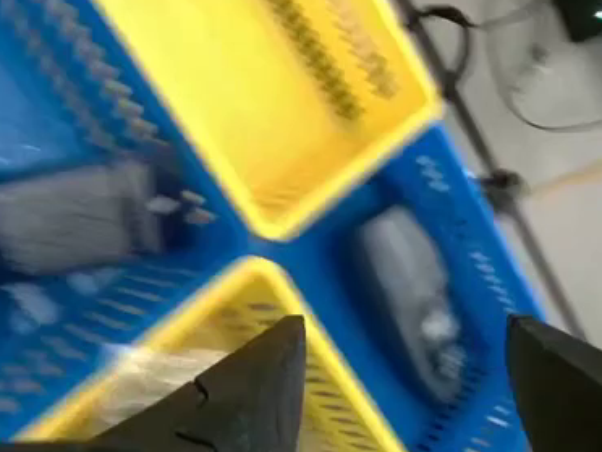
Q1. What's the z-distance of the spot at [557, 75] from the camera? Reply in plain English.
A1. The camera sees the spot at [557, 75] at a depth of 187.5 centimetres.

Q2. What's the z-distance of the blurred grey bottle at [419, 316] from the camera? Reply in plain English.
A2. The camera sees the blurred grey bottle at [419, 316] at a depth of 23.2 centimetres.

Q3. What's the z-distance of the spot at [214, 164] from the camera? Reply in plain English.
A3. The camera sees the spot at [214, 164] at a depth of 17.2 centimetres.

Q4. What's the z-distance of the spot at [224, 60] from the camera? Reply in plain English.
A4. The camera sees the spot at [224, 60] at a depth of 24.2 centimetres.

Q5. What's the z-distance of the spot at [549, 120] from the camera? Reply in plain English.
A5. The camera sees the spot at [549, 120] at a depth of 180.6 centimetres.

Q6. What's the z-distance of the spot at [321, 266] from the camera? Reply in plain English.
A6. The camera sees the spot at [321, 266] at a depth of 24.6 centimetres.

